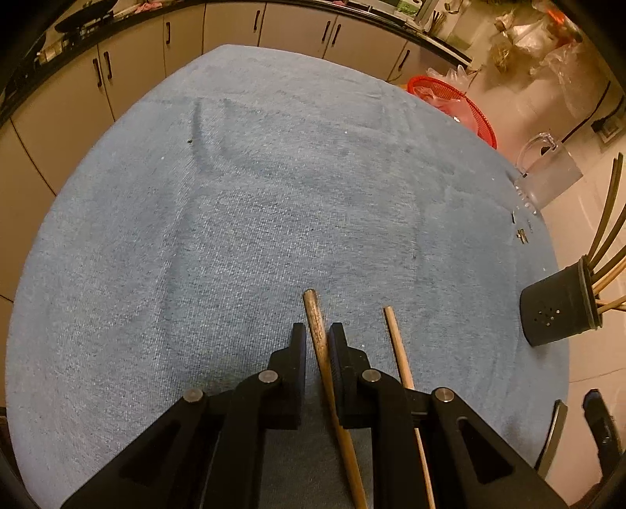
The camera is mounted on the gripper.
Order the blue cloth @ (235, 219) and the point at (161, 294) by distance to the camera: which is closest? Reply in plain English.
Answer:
Going with the point at (161, 294).
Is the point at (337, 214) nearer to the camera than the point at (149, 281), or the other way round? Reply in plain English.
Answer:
The point at (149, 281) is closer.
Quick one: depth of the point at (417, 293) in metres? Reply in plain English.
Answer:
The point at (417, 293) sits about 0.150 m away.
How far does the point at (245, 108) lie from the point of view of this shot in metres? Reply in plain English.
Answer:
Around 0.178 m.
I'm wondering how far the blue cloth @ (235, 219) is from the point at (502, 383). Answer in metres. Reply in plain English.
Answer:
Straight line: 0.249 m.
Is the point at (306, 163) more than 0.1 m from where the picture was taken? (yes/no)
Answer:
yes
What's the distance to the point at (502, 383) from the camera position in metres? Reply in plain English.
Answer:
0.143 m from the camera.
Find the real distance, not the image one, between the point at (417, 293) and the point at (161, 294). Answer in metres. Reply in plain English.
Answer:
Estimated: 0.155 m.
